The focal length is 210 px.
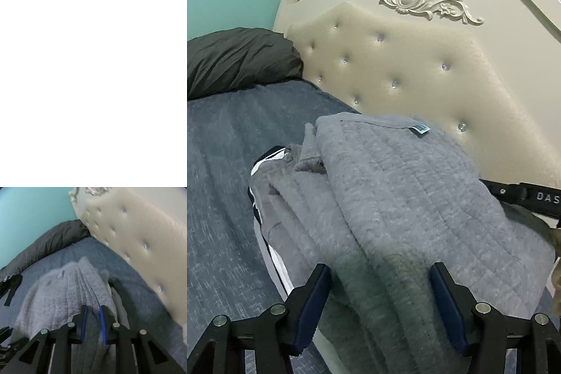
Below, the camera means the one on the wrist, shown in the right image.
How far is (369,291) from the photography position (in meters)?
0.100

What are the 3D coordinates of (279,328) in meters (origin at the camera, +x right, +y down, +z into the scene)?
(-0.035, 0.049, 0.057)

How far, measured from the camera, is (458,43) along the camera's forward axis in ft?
1.092

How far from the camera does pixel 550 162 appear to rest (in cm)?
29.2

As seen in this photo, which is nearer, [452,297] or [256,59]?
[452,297]

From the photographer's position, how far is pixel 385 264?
10.2cm

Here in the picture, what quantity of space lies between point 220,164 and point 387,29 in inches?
19.04

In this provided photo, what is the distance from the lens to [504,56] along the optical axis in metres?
0.290

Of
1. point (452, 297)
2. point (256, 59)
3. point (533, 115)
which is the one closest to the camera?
point (452, 297)

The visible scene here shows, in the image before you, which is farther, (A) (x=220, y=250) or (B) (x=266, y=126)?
(B) (x=266, y=126)

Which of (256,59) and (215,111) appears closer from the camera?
(215,111)

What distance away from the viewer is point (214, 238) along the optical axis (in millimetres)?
237

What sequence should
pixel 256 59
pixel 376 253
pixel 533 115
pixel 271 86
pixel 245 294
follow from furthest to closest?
pixel 271 86 > pixel 256 59 > pixel 533 115 > pixel 245 294 > pixel 376 253

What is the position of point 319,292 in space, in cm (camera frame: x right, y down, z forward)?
(-2.5, 4.7, 8.5)

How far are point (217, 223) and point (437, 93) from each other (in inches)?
18.67

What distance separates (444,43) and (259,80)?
55.7 centimetres

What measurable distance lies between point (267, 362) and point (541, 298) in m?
0.494

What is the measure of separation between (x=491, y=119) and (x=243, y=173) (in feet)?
1.571

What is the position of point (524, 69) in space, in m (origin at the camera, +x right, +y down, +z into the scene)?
(0.277, -0.232, 0.276)

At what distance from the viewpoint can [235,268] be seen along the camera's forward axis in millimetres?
222

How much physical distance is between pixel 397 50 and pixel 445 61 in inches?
4.95

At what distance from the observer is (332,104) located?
1.888ft

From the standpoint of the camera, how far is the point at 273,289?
0.730 feet
